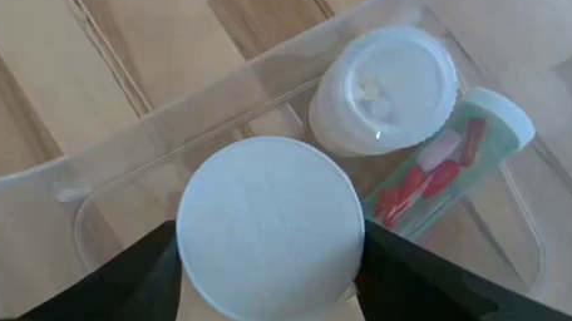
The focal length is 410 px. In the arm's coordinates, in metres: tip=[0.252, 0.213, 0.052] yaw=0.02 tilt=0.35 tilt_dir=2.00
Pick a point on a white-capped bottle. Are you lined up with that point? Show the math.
White-capped bottle: pixel (271, 246)
Where the gripper would land: (273, 235)
Gap right in the image ~ 0.000 m
Gap up in the image ~ 0.001 m
Image right, in the arm's axes = (cos(yaw), sin(yaw)) = (cos(0.02), sin(0.02)) = (1.000, 0.020)
Image up, in the arm's axes = (-sin(yaw), cos(yaw)) = (-0.020, 1.000)
Move = gap right * image right + gap up * image up = 0.000 * (1.000, 0.020) + 0.001 * (-0.020, 1.000) = (0.000, 0.001) m
Goal = tip + move = (0.252, 0.213) + (0.000, 0.001) = (0.252, 0.214) m
Length of the move = sqrt(0.000**2 + 0.001**2) = 0.001 m
Lined up (within 0.02 m)? 0.001 < 0.02, so yes
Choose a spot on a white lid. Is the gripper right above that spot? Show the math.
White lid: pixel (386, 90)
Where the gripper would land: (273, 235)
Gap right in the image ~ 0.028 m
Gap up in the image ~ 0.037 m
Image right, in the arm's axes = (cos(yaw), sin(yaw)) = (cos(0.02), sin(0.02)) = (1.000, 0.020)
Image up, in the arm's axes = (-sin(yaw), cos(yaw)) = (-0.020, 1.000)
Move = gap right * image right + gap up * image up = 0.028 * (1.000, 0.020) + 0.037 * (-0.020, 1.000) = (0.027, 0.038) m
Goal = tip + move = (0.252, 0.213) + (0.027, 0.038) = (0.279, 0.251) m
Length of the move = sqrt(0.027**2 + 0.038**2) = 0.047 m
Lined up (within 0.02 m)? 0.047 >= 0.02, so no
